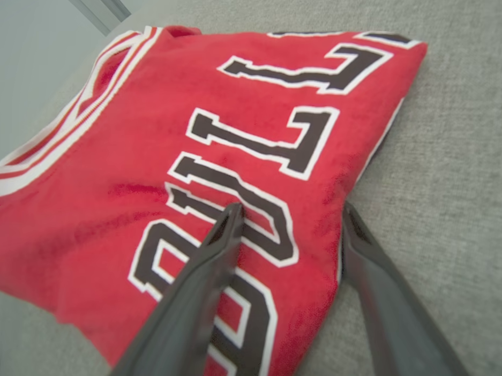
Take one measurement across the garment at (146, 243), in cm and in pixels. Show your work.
Physical size ≈ 15.1 cm
Edges: (104, 357), (225, 34)
Size in pixels = √((225 - 104)² + (357 - 34)²) = 345 px
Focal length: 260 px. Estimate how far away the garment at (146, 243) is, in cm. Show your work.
Distance from the camera = focal length · physical size / size in pixels = 260 · 15.1 / 345 = 11.4 cm
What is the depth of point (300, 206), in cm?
8.5
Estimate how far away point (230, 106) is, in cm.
11.3
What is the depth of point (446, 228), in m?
0.080
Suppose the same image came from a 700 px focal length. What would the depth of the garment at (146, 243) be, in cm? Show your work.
Distance from the camera = focal length · physical size / size in pixels = 700 · 15.1 / 345 = 30.6 cm
